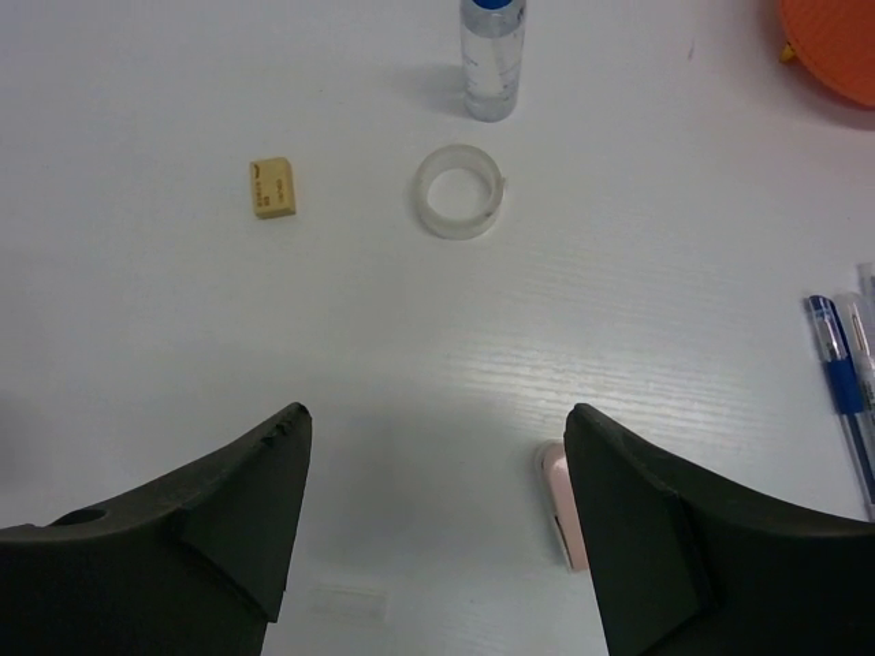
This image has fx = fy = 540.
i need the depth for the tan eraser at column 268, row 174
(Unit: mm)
316 mm.

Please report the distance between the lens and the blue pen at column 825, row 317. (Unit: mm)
291 mm.

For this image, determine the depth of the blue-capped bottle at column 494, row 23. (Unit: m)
0.243 m.

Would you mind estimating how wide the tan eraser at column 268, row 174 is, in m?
0.024 m.

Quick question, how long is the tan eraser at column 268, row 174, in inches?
1.4 in.

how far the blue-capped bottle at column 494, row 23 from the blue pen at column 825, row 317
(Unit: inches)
9.2 in.

